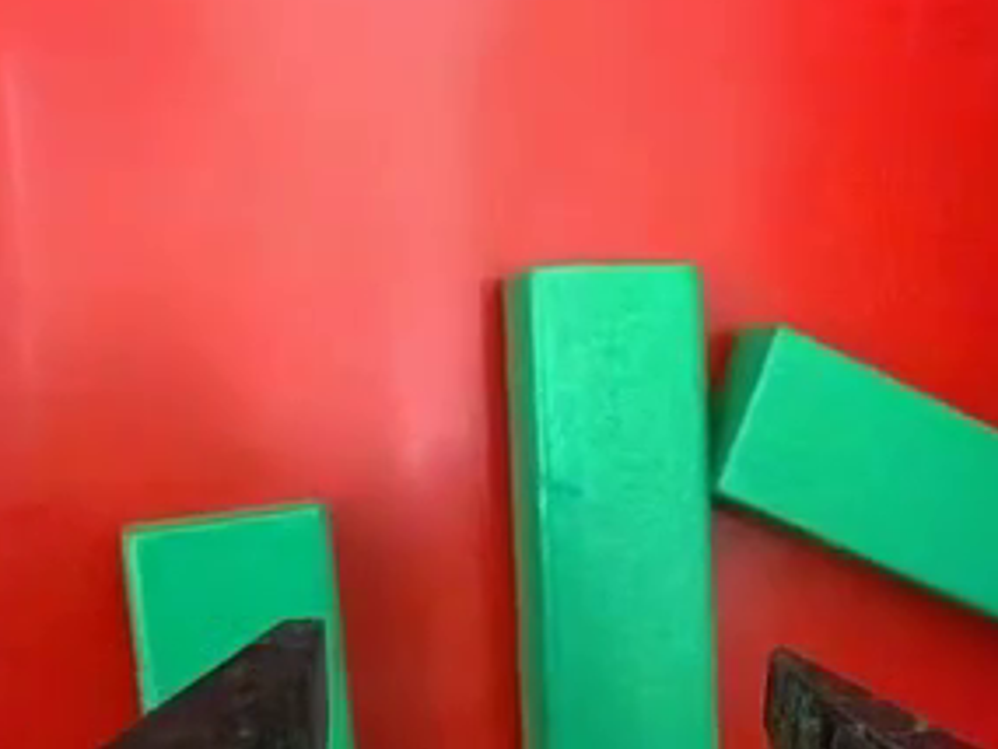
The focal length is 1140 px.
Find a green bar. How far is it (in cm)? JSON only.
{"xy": [863, 463], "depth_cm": 16.8}
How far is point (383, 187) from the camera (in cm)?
16.2
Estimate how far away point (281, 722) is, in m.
0.088
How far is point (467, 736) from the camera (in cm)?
17.2
